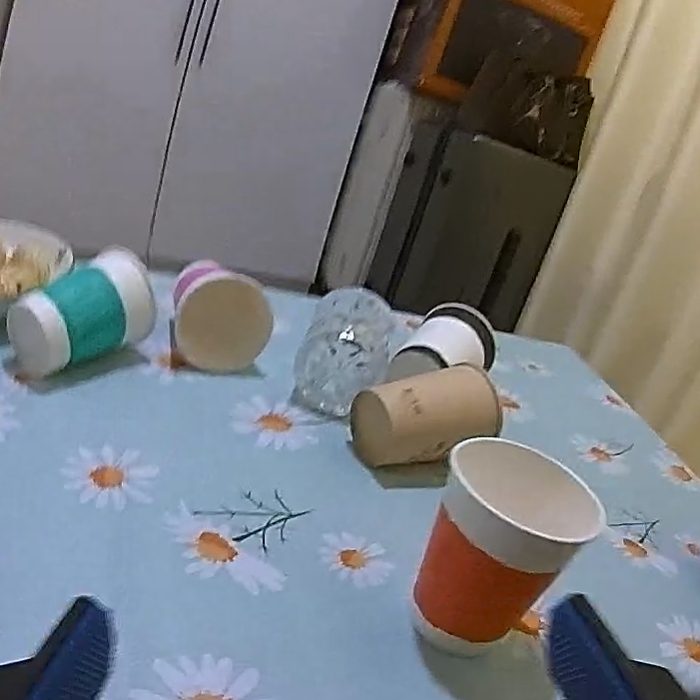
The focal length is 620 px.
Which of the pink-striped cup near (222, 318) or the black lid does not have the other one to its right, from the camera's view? The black lid.
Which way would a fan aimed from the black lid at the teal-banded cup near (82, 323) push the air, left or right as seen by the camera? Left.
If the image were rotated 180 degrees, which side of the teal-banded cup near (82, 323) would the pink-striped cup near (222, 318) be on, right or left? Left.
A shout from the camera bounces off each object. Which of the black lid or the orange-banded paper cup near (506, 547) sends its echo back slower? The black lid.
